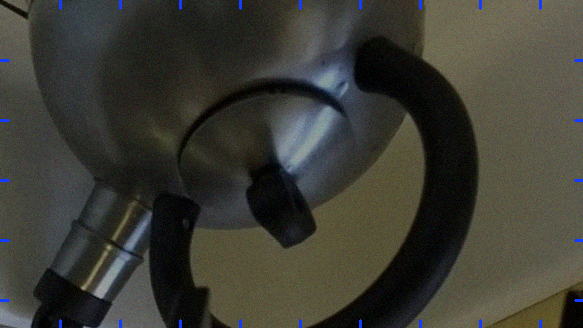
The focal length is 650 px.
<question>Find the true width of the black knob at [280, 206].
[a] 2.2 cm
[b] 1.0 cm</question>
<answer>a</answer>
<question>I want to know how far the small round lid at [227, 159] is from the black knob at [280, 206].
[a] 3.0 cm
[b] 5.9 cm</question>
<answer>a</answer>
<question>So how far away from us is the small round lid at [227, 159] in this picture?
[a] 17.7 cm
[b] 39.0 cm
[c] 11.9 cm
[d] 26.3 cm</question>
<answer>d</answer>
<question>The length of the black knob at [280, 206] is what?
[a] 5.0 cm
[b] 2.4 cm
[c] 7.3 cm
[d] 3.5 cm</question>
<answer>d</answer>
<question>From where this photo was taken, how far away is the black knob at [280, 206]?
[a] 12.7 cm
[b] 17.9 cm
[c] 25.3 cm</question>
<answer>c</answer>
